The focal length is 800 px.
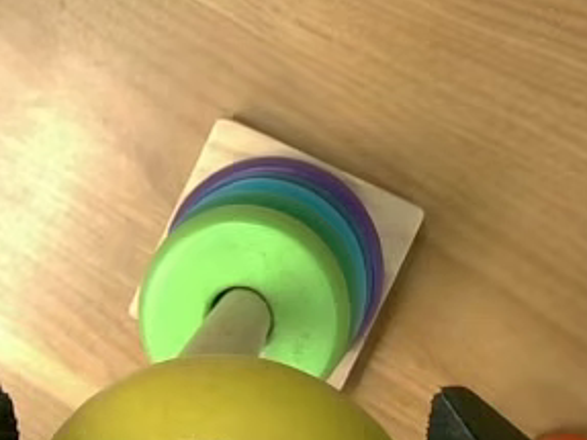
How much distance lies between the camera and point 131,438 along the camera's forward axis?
0.277ft

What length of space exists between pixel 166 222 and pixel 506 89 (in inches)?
5.55

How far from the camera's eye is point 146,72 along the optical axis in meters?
0.311

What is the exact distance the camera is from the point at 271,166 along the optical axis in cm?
27.6

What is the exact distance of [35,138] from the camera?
12.38 inches

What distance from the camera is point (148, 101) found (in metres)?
0.312

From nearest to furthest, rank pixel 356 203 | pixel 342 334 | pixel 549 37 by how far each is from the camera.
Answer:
pixel 342 334 < pixel 356 203 < pixel 549 37

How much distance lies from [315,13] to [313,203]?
10.5 centimetres

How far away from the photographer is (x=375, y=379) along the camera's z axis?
31.9 cm

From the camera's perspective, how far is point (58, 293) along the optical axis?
0.320 meters

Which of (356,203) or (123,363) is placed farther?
(123,363)

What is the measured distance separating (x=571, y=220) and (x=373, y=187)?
0.079 m

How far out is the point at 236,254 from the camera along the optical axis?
0.649 ft

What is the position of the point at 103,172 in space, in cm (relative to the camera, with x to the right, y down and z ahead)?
(-7.7, -1.9, 31.5)

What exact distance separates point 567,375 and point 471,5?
145 millimetres

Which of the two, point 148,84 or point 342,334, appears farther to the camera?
point 148,84

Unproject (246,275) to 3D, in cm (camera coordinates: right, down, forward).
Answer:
(-1.2, 1.3, 19.9)

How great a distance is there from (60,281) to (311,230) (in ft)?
0.496

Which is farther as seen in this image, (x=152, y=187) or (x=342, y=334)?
(x=152, y=187)

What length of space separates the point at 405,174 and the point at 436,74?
0.132 ft

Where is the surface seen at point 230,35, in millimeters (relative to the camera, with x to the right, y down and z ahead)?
(-25, -73, 308)

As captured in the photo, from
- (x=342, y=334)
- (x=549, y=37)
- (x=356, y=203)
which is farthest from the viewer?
(x=549, y=37)

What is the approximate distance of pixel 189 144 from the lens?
0.313 meters
